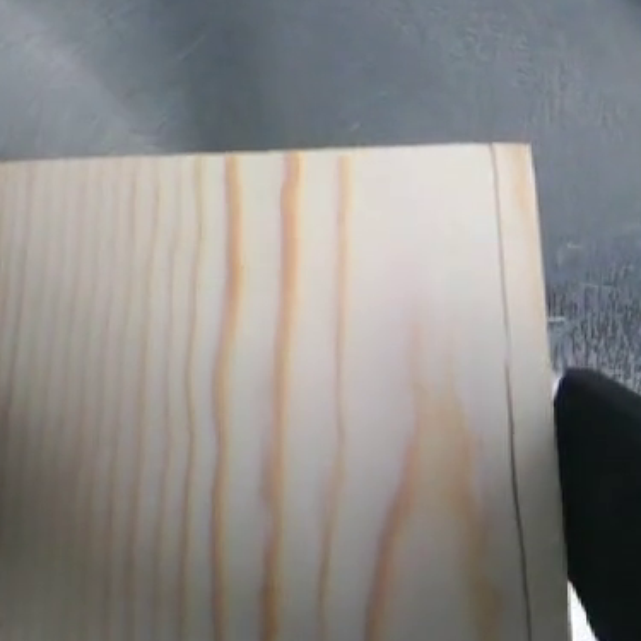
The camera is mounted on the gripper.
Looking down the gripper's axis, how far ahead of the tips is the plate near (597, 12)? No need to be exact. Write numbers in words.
Ten centimetres
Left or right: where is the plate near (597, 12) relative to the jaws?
Right
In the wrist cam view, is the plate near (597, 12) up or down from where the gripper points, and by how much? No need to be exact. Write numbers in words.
Five centimetres up
